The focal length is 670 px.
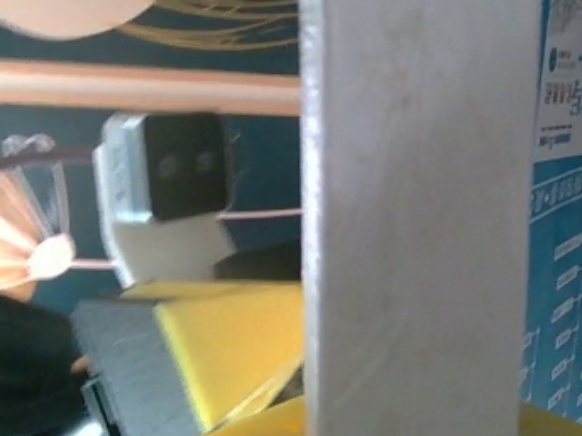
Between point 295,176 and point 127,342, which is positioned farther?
point 295,176

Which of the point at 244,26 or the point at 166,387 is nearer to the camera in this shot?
the point at 166,387

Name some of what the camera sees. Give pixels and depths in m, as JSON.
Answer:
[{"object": "white page block", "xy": [417, 105], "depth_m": 0.049}]

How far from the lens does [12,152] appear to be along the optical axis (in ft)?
2.396

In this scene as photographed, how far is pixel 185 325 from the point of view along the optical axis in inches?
7.01

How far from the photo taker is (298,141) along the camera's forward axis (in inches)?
29.28

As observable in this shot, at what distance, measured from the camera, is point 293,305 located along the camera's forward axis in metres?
0.177

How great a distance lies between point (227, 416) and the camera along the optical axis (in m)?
0.174

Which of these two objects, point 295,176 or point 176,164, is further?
point 295,176

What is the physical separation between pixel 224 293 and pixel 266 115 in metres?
0.569

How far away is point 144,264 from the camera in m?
0.262

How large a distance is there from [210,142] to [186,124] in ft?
0.041

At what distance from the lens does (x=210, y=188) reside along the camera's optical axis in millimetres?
266

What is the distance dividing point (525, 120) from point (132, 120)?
0.214m

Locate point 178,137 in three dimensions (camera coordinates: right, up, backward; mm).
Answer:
(-41, 30, -254)

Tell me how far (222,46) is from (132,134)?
1.588 feet

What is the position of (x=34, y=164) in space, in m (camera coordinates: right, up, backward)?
(-0.265, 0.057, -0.736)

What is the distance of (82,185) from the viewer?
746mm
